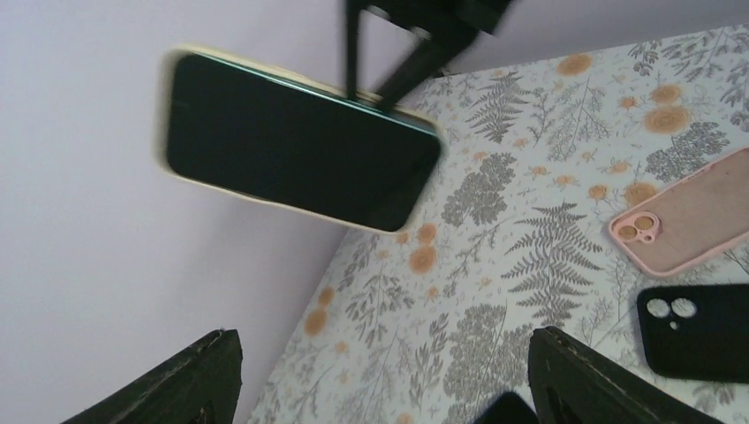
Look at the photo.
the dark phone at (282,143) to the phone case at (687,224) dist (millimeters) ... 379
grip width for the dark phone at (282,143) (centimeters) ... 6.9
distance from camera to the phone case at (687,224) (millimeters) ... 356
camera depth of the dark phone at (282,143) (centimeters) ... 20.2
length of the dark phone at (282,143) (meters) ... 0.141
